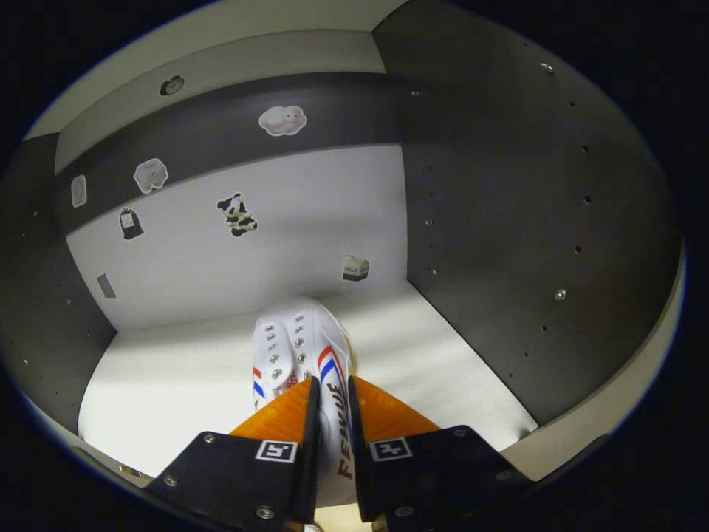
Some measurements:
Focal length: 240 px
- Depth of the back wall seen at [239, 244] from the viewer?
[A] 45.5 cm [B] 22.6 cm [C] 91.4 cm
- B
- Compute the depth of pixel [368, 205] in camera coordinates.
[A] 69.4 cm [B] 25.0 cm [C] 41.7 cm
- B
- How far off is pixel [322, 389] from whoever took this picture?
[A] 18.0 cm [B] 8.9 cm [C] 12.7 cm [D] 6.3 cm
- C
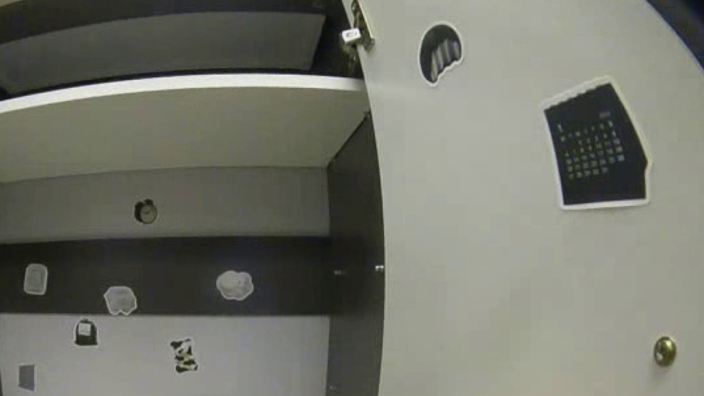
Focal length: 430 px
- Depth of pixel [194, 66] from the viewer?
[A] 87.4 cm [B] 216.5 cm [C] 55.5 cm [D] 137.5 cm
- C
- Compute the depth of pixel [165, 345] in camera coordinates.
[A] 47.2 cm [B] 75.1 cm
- A
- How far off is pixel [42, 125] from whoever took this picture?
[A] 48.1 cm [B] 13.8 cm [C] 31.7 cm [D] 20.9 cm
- C
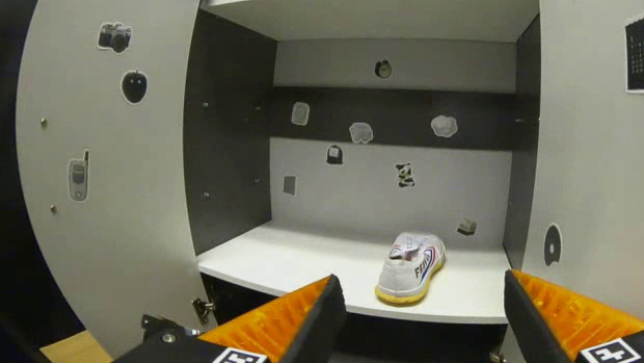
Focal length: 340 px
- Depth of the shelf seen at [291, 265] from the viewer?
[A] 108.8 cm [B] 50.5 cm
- B
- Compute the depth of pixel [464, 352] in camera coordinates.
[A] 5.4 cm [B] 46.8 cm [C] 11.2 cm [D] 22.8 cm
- B
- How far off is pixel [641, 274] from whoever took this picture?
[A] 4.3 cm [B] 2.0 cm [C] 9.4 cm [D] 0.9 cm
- C
